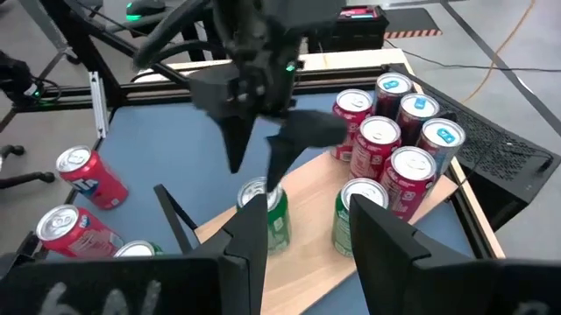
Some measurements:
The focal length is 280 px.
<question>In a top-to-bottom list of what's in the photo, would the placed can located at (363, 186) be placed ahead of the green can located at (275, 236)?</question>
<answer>yes</answer>
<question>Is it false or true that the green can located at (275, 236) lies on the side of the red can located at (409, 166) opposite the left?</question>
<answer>false</answer>
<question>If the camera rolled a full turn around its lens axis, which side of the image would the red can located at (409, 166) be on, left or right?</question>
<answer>right</answer>
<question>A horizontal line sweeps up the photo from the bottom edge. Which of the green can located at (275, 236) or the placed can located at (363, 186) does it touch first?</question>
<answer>the green can</answer>
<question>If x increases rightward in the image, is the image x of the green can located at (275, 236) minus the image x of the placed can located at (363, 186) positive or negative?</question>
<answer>negative</answer>
